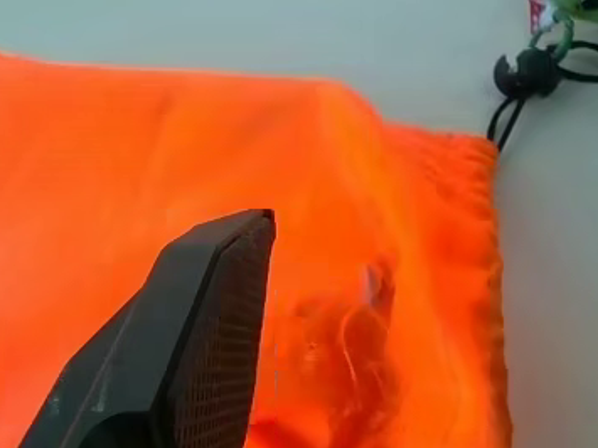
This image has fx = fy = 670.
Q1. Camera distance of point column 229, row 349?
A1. That's 8.2 cm.

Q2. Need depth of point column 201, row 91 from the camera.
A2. Its depth is about 20.7 cm.

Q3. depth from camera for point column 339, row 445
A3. 14.8 cm.

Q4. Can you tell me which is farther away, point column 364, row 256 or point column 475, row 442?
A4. Point column 364, row 256, by depth.

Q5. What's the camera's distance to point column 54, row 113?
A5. Point column 54, row 113 sits about 21.3 cm away.

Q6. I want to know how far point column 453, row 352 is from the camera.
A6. 14.4 cm, roughly.

